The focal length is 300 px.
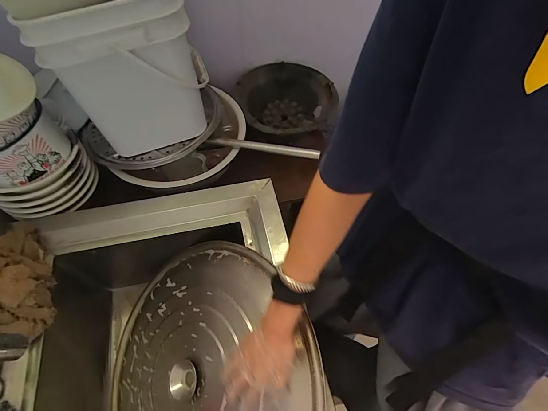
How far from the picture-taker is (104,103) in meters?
0.539

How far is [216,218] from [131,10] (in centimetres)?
37.6

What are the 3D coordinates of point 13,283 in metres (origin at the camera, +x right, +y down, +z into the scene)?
(-0.425, 0.127, 0.481)

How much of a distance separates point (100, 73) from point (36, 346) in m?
0.474

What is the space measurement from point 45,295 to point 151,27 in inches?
18.96

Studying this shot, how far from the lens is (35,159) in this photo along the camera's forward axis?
540 mm

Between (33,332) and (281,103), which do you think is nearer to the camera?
(33,332)

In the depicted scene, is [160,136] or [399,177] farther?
[160,136]

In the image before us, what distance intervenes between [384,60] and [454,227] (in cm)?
14.6

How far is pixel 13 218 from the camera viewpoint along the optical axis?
23.49 inches

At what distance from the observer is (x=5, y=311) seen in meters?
0.482

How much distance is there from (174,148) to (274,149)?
21.9 centimetres

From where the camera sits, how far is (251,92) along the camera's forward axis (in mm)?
827

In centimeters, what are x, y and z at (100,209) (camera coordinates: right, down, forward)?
(-36.3, 0.9, 62.2)

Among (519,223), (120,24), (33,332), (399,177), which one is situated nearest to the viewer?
(519,223)

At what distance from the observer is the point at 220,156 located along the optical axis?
29.66 inches

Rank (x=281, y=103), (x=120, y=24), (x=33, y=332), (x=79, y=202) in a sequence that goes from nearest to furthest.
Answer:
1. (x=120, y=24)
2. (x=33, y=332)
3. (x=79, y=202)
4. (x=281, y=103)

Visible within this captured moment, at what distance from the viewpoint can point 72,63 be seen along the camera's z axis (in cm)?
45.6

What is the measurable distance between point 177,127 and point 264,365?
0.501 meters

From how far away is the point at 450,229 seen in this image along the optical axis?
10.20 inches

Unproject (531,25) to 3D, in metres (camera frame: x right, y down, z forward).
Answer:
(0.136, -0.095, 0.163)

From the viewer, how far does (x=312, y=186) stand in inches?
13.91

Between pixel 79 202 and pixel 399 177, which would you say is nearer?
pixel 399 177
